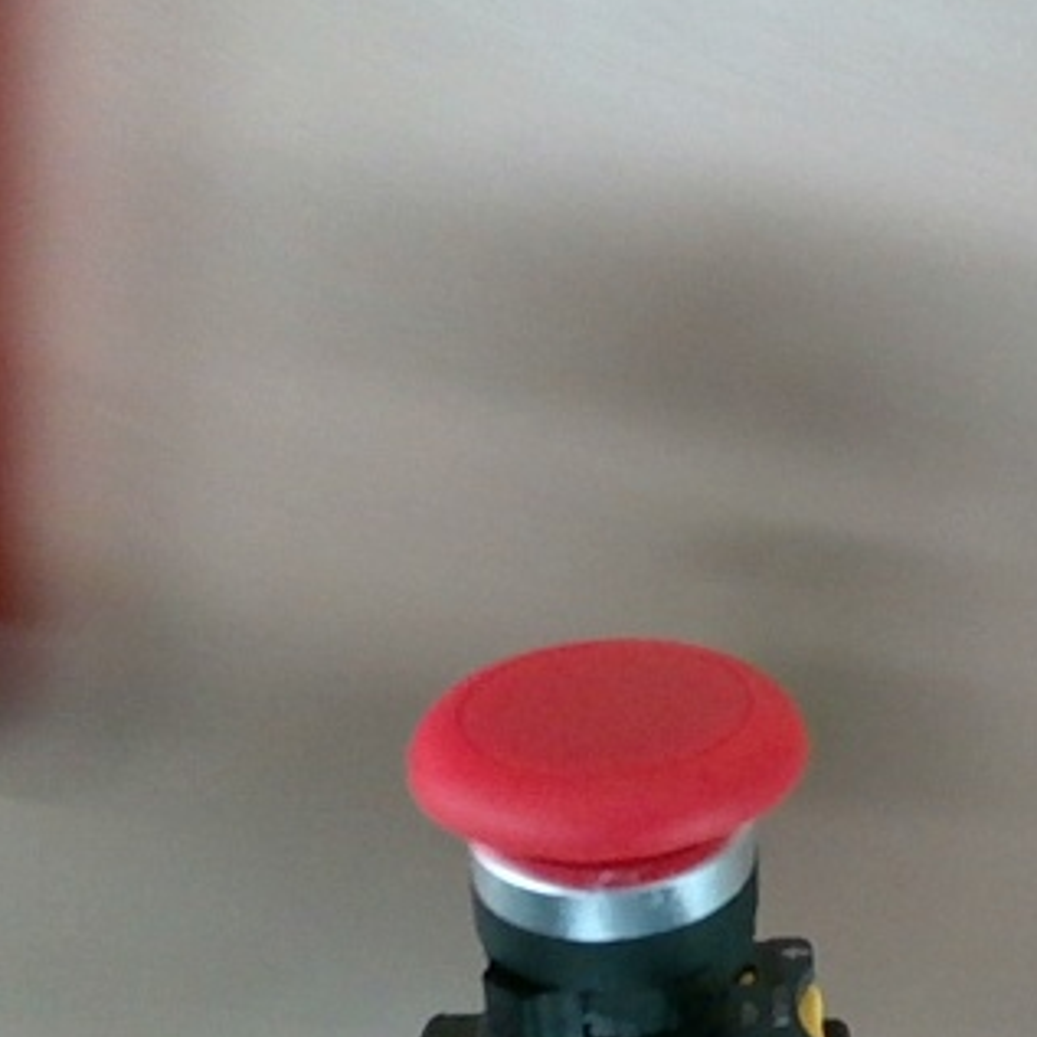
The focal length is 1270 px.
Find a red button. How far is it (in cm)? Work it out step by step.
Position in the image: (597, 757)
Edges: (410, 760), (803, 760)
Size in pixels = 803 − 410 = 393 px
Real size ≈ 4.0 cm
Depth = focal length × real size ÷ size in pixels = 1270 × 4.0 ÷ 393 = 12.9 cm
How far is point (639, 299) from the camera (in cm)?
23.9
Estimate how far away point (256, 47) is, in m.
0.223
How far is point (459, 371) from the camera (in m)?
0.245
